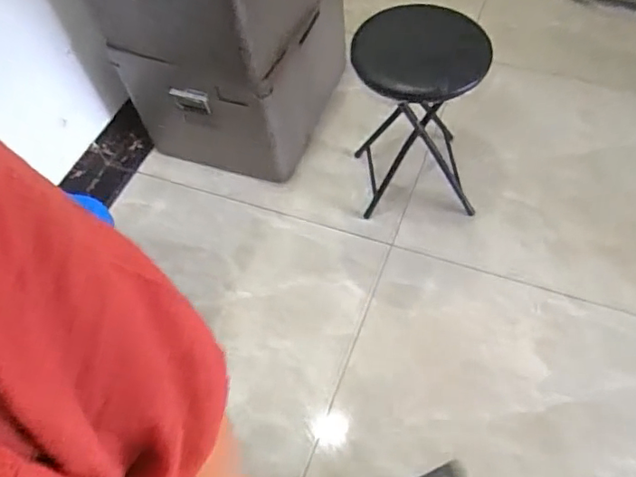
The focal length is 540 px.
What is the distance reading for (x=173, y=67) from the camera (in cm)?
129.8

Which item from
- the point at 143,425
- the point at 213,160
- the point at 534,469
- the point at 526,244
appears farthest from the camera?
the point at 213,160

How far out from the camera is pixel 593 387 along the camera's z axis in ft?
3.737

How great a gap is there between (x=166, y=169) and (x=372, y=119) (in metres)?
0.616

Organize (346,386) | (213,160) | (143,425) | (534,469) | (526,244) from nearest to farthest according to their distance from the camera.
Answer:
(143,425) < (534,469) < (346,386) < (526,244) < (213,160)

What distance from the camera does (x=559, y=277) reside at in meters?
1.307

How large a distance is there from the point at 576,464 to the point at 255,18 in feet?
3.863

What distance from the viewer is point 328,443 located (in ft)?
3.854

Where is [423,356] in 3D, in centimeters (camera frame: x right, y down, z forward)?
(24.7, 27.4, 124.9)

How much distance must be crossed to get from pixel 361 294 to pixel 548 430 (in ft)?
1.680

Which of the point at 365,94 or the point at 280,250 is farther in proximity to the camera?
the point at 365,94

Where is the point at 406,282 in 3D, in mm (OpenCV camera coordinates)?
(224, 112, 1352)

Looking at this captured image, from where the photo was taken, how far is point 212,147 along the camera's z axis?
1.512 metres

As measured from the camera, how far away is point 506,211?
4.723ft

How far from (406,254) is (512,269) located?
0.268 metres

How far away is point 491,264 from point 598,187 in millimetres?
383

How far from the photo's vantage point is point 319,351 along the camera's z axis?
128.0 cm

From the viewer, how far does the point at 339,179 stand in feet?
5.062

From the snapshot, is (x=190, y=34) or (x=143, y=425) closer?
(x=143, y=425)

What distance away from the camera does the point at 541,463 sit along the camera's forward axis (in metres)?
1.083

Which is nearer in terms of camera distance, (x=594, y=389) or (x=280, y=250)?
(x=594, y=389)

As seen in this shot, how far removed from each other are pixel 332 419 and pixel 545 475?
1.487 ft

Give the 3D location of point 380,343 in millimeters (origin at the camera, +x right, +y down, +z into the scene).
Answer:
(149, 249, 1277)
